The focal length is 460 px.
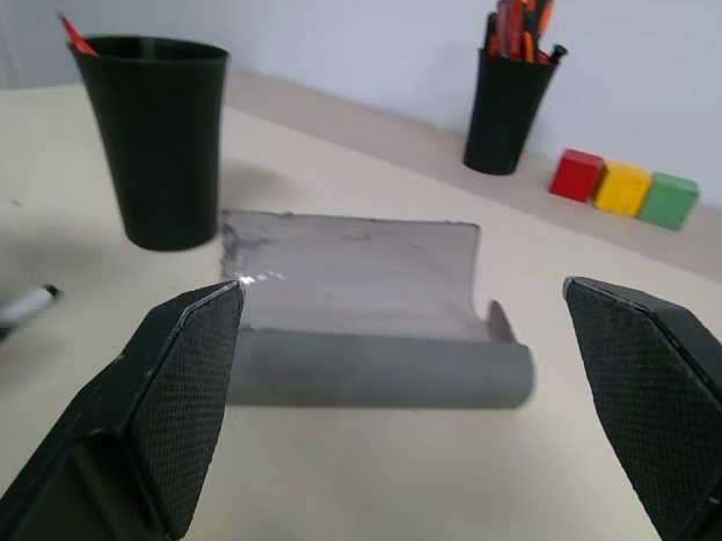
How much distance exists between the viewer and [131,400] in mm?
57

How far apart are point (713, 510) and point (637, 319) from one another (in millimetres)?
27

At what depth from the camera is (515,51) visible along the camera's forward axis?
0.432 metres

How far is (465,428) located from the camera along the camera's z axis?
196 millimetres

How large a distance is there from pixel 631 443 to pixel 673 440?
0.036 ft

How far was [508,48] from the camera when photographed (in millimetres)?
432

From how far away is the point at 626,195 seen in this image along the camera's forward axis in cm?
43.7

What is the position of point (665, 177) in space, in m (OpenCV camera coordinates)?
(0.291, -0.088, 0.436)

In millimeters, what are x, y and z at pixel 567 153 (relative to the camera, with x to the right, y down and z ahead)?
(208, -118, 463)

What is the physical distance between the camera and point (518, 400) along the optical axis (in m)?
0.205

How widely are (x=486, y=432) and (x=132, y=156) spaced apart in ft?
0.753

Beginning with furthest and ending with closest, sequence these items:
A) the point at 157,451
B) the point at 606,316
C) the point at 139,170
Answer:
the point at 139,170
the point at 606,316
the point at 157,451

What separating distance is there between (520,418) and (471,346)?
39 mm

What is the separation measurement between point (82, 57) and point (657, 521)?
0.281 metres

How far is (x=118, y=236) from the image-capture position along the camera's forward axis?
294 mm

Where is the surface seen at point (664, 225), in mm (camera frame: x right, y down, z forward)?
(285, -42, 429)

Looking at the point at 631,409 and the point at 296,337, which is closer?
the point at 631,409

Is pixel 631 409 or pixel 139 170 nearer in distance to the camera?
pixel 631 409

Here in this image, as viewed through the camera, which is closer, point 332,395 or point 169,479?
point 169,479

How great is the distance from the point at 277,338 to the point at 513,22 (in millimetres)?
391

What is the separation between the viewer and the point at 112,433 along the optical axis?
54 mm

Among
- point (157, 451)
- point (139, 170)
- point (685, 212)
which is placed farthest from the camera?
point (685, 212)

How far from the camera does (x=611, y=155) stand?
1.724 feet
